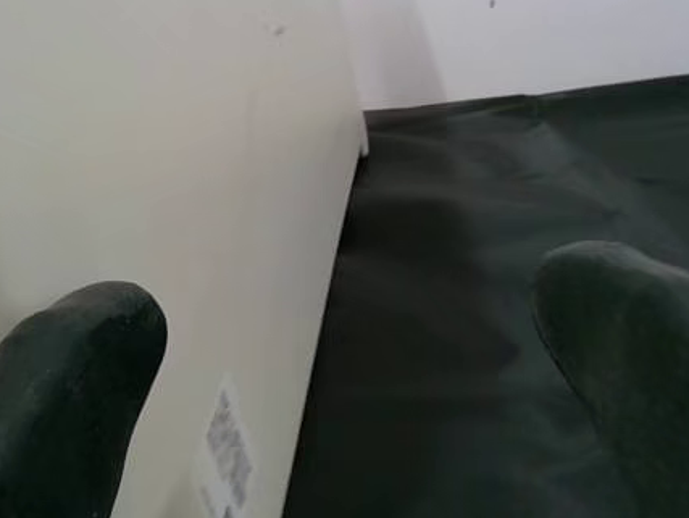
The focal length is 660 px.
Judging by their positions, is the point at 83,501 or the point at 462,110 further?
the point at 462,110

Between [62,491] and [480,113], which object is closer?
[62,491]

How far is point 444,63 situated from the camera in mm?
591

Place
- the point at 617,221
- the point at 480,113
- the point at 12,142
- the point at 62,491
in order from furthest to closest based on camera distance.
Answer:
1. the point at 480,113
2. the point at 617,221
3. the point at 12,142
4. the point at 62,491

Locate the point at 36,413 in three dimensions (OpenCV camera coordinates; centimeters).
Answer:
(-3.1, 1.6, 6.4)

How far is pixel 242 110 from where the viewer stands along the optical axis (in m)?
0.209

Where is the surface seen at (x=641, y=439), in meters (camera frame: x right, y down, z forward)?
(0.034, 0.021, 0.079)

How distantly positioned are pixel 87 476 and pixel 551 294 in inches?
2.75

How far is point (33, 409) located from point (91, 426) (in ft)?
0.037

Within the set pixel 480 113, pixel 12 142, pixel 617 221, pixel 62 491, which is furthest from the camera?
pixel 480 113

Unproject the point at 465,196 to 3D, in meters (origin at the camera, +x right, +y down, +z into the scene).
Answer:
(0.074, -0.039, 0.408)

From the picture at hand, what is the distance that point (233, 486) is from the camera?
17.4cm

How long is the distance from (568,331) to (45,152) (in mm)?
87

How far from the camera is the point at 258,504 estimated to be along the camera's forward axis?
194 millimetres

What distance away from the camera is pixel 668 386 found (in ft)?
0.240

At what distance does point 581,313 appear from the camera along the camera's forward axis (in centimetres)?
9.3

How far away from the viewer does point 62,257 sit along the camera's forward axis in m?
0.106

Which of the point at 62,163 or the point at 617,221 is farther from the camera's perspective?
the point at 617,221

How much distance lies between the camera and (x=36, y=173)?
102mm

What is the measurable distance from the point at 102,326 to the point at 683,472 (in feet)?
0.224

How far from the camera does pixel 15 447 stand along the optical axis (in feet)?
0.198
